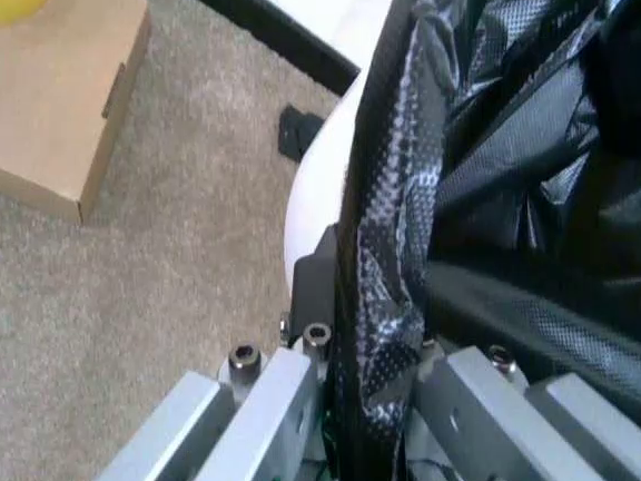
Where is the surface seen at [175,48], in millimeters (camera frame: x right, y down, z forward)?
(-179, -178, 441)

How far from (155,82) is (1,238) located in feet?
0.644

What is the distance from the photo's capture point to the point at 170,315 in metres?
0.379

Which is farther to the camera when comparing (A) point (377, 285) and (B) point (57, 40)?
(B) point (57, 40)

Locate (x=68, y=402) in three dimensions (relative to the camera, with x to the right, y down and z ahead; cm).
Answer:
(-23.0, 11.1, 32.0)

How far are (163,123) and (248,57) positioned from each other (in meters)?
0.142

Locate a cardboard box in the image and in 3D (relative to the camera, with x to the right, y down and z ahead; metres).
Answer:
[38,101], at (-0.248, -0.091, 0.309)

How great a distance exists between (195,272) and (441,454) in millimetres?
357

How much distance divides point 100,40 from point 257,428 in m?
0.385

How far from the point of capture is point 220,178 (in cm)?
43.9

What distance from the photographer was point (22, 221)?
33.0cm

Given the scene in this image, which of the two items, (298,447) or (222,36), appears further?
(222,36)

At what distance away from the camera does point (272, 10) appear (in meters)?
0.470

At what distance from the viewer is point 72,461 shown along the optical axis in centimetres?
31.2

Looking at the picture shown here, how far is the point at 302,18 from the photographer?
1.558 ft

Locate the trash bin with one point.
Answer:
(322, 179)

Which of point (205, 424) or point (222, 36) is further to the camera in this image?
point (222, 36)

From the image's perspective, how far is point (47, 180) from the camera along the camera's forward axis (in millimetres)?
301

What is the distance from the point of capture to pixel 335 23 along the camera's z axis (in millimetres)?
476
